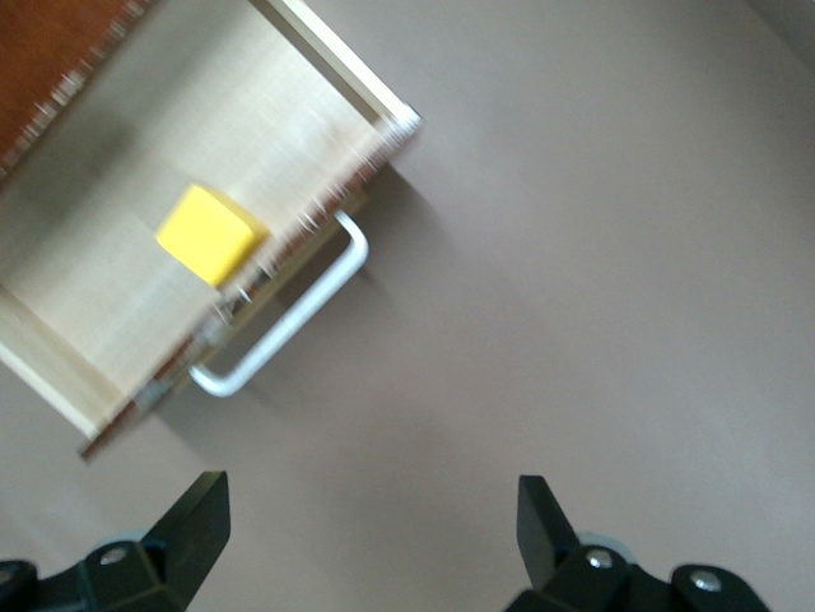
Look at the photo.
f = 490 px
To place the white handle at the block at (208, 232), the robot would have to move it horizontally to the left in the image.
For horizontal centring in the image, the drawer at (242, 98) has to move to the right.
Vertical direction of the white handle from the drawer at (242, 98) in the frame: down
